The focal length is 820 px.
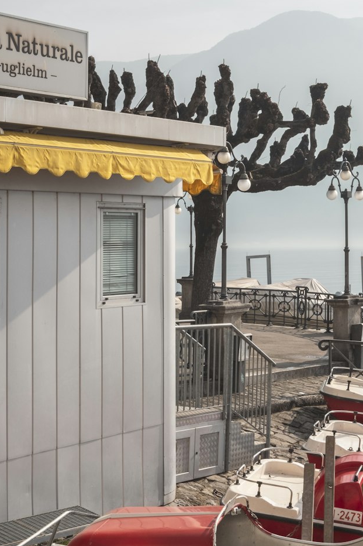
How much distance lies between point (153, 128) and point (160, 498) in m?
4.12

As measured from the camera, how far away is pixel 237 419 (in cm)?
1188

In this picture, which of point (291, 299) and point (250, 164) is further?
point (291, 299)

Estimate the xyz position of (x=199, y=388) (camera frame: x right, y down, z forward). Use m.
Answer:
(0.25, 1.57, 11.10)

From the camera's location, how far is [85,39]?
27.0 feet

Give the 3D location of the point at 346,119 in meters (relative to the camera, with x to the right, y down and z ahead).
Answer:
(4.85, -4.49, 23.98)

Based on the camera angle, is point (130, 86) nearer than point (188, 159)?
No

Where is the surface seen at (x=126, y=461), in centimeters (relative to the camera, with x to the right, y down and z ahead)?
(-59, 203, 886)

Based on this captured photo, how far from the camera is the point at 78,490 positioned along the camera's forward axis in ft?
27.6

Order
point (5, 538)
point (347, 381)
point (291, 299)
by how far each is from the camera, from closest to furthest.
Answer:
point (5, 538) < point (347, 381) < point (291, 299)

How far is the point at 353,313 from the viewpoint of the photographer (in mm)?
19342

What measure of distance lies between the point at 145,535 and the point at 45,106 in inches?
153

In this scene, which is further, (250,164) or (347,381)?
(250,164)

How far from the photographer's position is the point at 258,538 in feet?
21.6

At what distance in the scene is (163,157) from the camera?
27.7 feet

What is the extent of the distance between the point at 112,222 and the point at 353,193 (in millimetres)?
14407

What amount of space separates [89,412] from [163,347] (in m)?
1.19

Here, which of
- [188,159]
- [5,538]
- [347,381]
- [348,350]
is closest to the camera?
[5,538]

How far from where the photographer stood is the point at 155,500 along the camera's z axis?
30.3 feet

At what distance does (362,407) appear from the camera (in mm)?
14238

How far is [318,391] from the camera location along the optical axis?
16199 mm

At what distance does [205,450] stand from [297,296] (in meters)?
17.2

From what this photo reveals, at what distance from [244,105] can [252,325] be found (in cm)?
828
